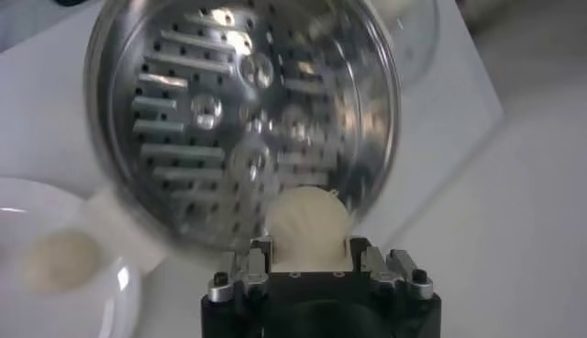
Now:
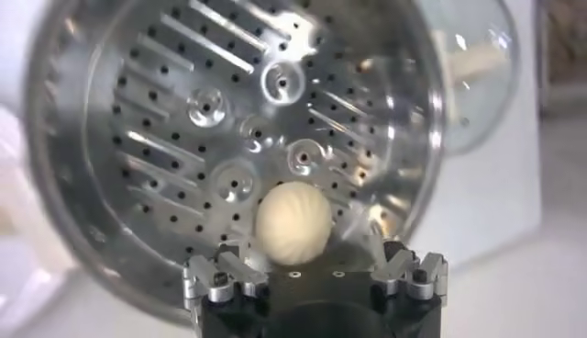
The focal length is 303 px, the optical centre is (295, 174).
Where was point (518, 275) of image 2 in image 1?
[498, 163]
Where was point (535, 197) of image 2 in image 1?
[491, 96]
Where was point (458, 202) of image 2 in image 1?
[428, 123]
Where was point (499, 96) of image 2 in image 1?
[429, 21]
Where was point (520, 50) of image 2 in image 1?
out of view
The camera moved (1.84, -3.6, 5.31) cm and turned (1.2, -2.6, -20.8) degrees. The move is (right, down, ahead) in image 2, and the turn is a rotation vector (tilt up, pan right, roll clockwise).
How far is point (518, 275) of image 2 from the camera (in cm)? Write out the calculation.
In image 1: (498, 163)
Lens distortion: small
Without the rotation = (498, 163) rotated by (-1.2, 2.6, 20.8) degrees = (508, 247)
Parallax in y = 247 - 275 = -28 px
Pixels from centre = 247 - 174 = 73 px
Depth = (focal length * move down - pixels from centre * move ahead) / parallax = (303 * (-3.6) - 73 * 5.31) / (-28) = (-1090.8 - 387.63) / (-28) = -1478.43 / (-28) = 52.8 cm
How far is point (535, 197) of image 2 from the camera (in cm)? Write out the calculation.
In image 1: (491, 96)
Lens distortion: small
Without the rotation = (491, 96) rotated by (-1.2, 2.6, 20.8) degrees = (525, 179)
Parallax in y = 179 - 197 = -18 px
Pixels from centre = 179 - 174 = 5 px
Depth = (focal length * move down - pixels from centre * move ahead) / parallax = (303 * (-3.6) - 5 * 5.31) / (-18) = (-1090.8 - 26.55) / (-18) = -1117.35 / (-18) = 62.1 cm
